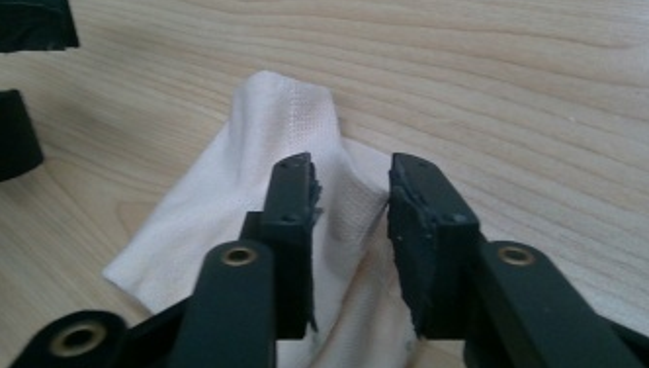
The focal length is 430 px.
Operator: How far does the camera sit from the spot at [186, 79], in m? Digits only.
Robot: 0.197
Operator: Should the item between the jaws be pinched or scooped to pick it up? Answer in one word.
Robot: Pinched
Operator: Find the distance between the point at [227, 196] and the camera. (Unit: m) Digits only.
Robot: 0.128
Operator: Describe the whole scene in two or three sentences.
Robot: A two-jawed black gripper reaches over a light wood-grain surface. A soft, crumpled, pale cloth item lies on the surface, partly hidden by the jaws. Parts of black objects show at the upper left edge.
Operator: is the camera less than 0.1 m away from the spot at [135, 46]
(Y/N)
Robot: N
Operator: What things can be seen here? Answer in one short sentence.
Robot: A pale piece of fabric, a wood-grain surface, black gripper jaws and some black objects at the left edge.
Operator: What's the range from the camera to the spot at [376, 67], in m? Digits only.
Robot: 0.167
